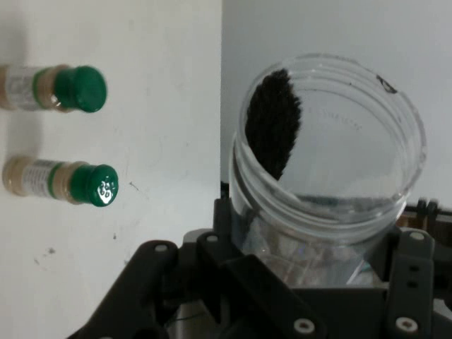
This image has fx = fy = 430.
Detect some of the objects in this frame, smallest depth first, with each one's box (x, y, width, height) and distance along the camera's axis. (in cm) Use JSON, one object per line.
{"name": "spice bottle with green cap", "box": [0, 65, 107, 48], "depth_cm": 32.9}
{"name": "spice bottle with green cap", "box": [3, 157, 116, 50], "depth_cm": 35.5}

